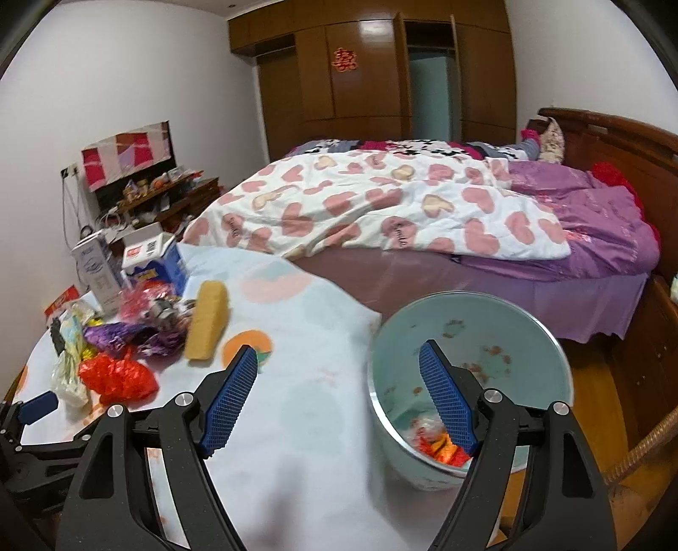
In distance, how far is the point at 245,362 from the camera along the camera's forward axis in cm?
10.0

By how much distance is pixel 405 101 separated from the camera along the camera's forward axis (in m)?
2.449

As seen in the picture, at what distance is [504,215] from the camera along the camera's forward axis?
0.665m

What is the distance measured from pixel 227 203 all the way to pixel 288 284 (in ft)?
2.415

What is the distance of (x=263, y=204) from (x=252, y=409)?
2.561ft

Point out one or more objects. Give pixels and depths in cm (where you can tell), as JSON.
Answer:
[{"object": "pale green bin", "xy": [470, 323], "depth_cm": 31.2}, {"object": "wardrobe", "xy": [360, 71], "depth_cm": 240.0}, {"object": "cluttered shelf", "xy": [148, 190], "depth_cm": 158.9}, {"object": "yellow block", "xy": [207, 327], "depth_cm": 23.9}, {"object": "red crumpled bag", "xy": [119, 378]}, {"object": "heart-print quilt", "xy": [380, 202], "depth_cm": 75.4}]

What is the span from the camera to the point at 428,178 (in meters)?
0.984

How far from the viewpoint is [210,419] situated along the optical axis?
0.064 m

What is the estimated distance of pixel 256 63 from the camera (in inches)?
117.89

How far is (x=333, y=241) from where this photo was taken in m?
0.747

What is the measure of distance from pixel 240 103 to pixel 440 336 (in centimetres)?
402.0

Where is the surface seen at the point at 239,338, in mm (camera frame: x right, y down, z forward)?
(-100, 62, 254)

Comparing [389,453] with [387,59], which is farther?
[387,59]

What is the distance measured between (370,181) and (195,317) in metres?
0.852

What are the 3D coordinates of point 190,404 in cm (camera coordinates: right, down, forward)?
(-4.5, 3.9, 6.6)

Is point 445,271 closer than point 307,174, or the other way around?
point 445,271

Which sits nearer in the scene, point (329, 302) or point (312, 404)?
point (312, 404)

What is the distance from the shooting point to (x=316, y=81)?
2570mm
